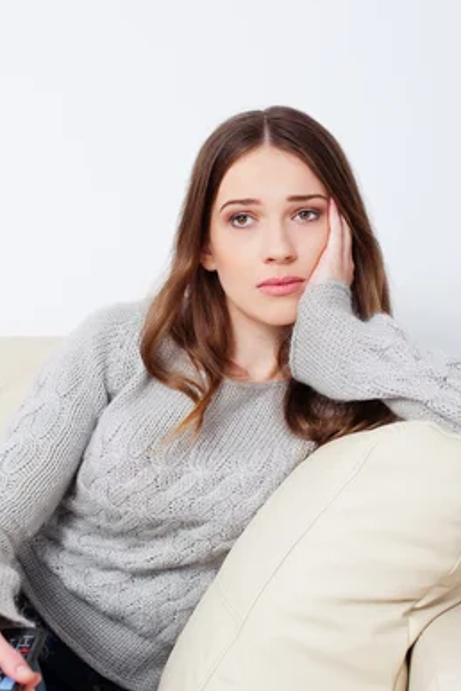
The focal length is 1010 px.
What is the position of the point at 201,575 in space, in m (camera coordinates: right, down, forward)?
(-0.04, 0.32, 1.37)

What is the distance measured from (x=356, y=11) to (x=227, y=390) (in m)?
0.88

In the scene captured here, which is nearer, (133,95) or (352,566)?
(352,566)

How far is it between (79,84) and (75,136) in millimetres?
99

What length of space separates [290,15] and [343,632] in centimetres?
128

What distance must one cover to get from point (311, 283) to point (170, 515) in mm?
378

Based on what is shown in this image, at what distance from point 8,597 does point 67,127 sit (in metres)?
1.11

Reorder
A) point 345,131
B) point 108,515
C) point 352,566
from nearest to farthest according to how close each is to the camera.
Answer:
point 352,566 < point 108,515 < point 345,131

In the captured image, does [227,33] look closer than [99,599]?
No

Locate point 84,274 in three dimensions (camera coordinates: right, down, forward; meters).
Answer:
(-0.29, -0.14, 1.99)

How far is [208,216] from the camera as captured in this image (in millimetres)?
1444

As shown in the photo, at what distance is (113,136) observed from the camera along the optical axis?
6.43 feet

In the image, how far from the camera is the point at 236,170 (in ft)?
4.58

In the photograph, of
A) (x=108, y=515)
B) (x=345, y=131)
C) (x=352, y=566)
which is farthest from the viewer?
(x=345, y=131)

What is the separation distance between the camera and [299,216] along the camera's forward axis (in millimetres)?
1418

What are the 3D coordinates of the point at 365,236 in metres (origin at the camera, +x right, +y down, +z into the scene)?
(0.20, -0.16, 1.48)

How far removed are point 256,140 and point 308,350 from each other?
304 millimetres

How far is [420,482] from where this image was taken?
1.05 m

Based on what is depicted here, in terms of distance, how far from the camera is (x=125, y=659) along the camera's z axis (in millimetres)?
1339

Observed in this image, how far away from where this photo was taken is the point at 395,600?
3.45 ft

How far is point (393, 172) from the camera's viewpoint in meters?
1.94

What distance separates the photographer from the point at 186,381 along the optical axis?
1.40 meters

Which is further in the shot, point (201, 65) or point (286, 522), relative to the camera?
point (201, 65)
